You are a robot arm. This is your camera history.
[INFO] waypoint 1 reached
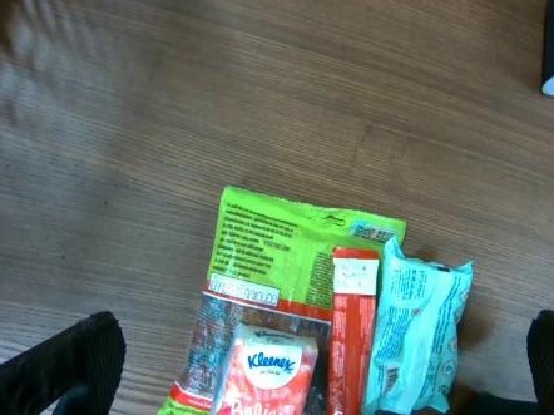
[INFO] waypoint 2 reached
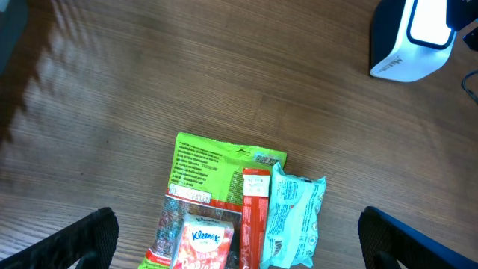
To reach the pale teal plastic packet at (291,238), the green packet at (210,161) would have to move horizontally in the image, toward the right.
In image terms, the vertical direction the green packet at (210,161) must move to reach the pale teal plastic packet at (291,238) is down.
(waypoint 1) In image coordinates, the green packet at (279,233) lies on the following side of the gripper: left.
